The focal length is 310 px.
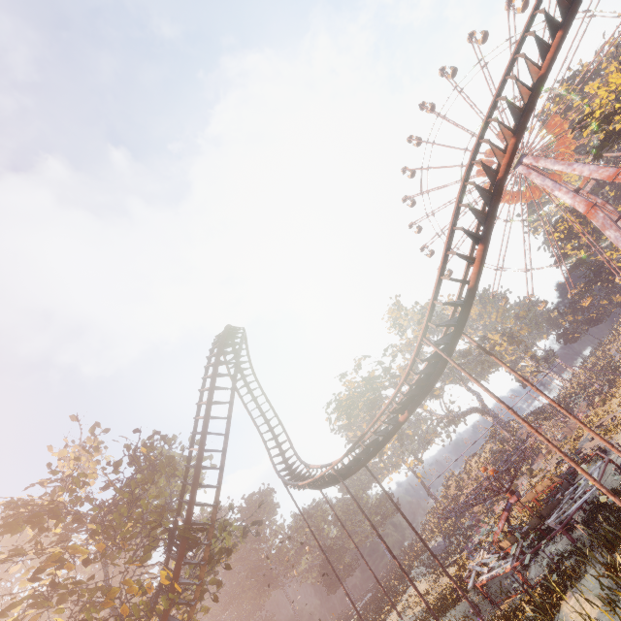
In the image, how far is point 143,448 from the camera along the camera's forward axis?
19719 millimetres

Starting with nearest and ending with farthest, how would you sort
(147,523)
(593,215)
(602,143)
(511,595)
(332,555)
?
(147,523)
(511,595)
(602,143)
(593,215)
(332,555)

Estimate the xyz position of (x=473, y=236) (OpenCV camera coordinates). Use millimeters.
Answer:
(6277, -2867, 11992)

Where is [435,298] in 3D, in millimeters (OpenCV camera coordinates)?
(4903, -477, 12211)

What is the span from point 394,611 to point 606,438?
77.4 feet

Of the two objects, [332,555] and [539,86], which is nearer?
[539,86]

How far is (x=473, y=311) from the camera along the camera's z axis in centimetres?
7444

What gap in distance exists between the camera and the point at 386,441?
55.6 ft

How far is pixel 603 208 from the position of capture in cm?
4034

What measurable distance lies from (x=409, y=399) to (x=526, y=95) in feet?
46.6

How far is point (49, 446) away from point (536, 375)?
87.0 metres

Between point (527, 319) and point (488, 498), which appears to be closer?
point (488, 498)

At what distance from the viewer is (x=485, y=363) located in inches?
2751

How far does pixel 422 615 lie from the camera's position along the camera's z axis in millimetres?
21953

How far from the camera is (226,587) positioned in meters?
70.9

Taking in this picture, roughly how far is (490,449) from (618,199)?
55482 millimetres

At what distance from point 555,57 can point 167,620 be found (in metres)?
30.8

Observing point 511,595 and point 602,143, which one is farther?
point 602,143

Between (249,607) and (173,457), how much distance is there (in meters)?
83.4

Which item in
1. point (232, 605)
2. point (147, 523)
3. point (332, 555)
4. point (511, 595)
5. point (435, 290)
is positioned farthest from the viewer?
point (232, 605)

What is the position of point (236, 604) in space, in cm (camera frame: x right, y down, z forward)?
(-1673, 6639, 7000)

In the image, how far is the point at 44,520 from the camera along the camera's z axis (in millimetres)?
16953

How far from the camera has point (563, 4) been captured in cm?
1227
